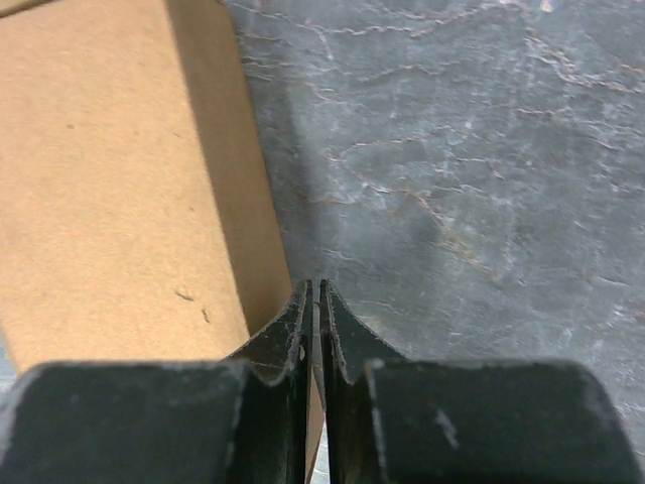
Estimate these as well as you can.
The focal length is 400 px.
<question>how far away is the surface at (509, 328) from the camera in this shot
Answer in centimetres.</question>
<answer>About 16.0 cm.</answer>
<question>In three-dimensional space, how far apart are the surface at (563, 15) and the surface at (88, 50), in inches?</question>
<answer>My estimate is 5.9 in.</answer>
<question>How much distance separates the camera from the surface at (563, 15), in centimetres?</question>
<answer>Estimated at 13.0 cm.</answer>
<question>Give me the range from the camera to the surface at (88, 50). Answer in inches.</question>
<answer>About 4.3 in from the camera.</answer>
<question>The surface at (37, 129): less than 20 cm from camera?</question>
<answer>Yes</answer>
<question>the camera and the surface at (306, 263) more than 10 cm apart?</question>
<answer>Yes</answer>
